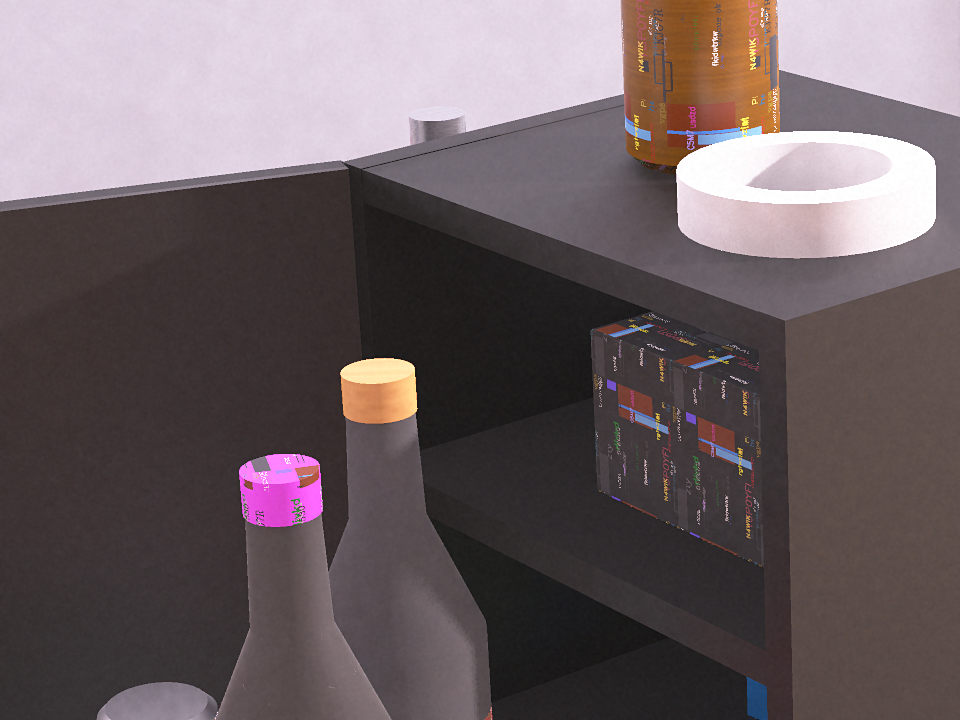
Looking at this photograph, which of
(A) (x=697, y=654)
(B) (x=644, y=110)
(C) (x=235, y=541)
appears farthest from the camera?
(A) (x=697, y=654)

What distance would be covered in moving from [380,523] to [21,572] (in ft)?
1.007

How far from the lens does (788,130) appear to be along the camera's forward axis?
1.459 m

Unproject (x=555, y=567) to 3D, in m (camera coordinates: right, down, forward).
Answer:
(0.035, 0.095, 1.379)

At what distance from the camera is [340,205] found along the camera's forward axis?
1446 millimetres

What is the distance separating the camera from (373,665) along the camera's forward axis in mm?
1218

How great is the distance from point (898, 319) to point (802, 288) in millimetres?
41

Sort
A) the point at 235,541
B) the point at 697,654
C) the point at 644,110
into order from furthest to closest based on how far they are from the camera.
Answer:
1. the point at 697,654
2. the point at 235,541
3. the point at 644,110

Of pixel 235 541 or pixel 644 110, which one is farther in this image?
pixel 235 541

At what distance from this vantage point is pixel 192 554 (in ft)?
4.867

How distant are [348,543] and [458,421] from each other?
0.285 meters

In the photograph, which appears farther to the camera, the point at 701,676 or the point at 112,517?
the point at 701,676

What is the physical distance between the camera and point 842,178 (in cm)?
135.1

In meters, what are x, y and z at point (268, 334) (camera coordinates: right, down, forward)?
(-0.102, -0.012, 1.457)

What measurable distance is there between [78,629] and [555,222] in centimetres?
33.3

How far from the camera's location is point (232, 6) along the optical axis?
3.874 metres

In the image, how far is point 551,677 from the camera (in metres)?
1.586

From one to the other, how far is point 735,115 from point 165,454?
1.060 feet

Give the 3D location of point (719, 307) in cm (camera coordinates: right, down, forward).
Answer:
(9.8, -2.1, 123.0)

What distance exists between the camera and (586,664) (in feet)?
5.245

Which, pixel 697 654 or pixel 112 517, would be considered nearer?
pixel 112 517

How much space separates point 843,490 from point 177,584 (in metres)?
0.392

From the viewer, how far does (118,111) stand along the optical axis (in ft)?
12.957
